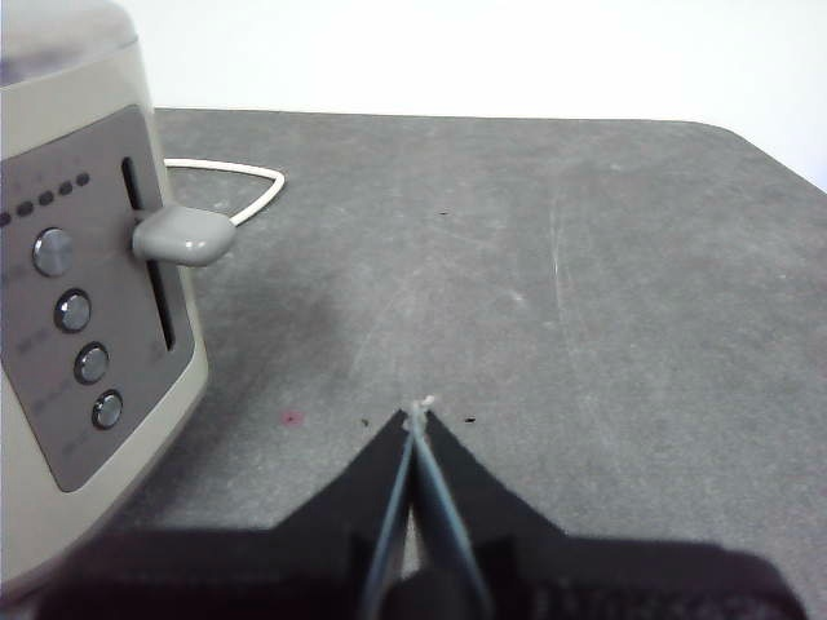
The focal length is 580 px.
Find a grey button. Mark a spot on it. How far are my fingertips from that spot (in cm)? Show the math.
Where the fingertips would meet: pixel (423, 420), depth ≈ 13.4 cm
Grey button: pixel (107, 407), depth ≈ 20.5 cm
Ahead = object depth − fingertip depth = 20.5 − 13.4 = 7.1 cm
Right of the fingertips ≈ -11.0 cm
Down from the fingertips ≈ 0.9 cm
Distance = √(ahead² + right² + down²) = √(7.1² + (-11.0)² + 0.9²) = 13.1 cm
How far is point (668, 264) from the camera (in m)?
0.439
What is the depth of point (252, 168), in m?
0.557
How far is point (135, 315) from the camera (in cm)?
21.1
